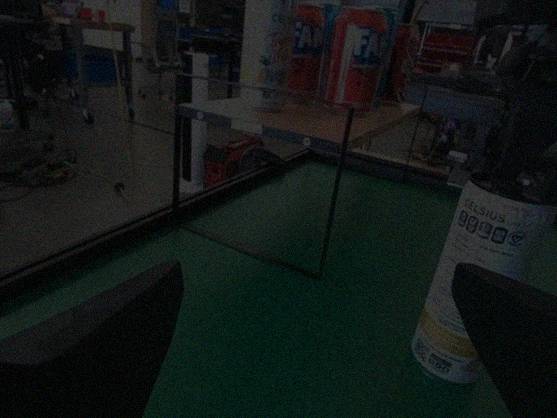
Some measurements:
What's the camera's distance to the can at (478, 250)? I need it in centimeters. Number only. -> 24.0
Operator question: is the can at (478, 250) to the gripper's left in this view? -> no
